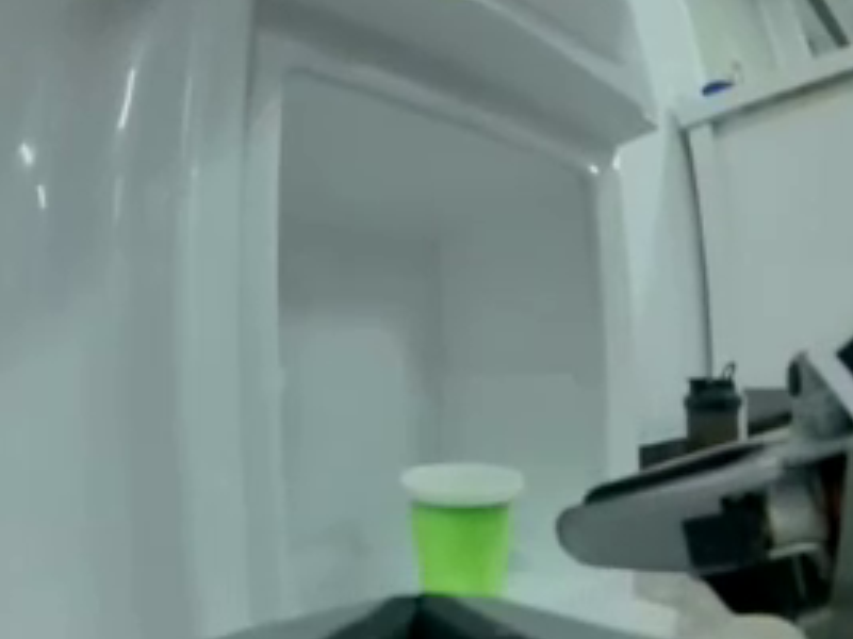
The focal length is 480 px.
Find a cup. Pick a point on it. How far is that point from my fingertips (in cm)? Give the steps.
Where the fingertips would meet: at (427, 582), depth ≈ 11.0 cm
Cup: at (464, 528), depth ≈ 25.7 cm
Forward = object depth - fingertip depth = 25.7 - 11.0 = 14.7 cm
Right of the fingertips ≈ 3.1 cm
Down from the fingertips ≈ 4.0 cm
Distance = √(forward² + right² + down²) = √(14.7² + 3.1² + 4.0²) = 15.5 cm
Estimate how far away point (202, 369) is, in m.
0.140
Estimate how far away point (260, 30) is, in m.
0.182
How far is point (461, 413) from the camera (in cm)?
41.8
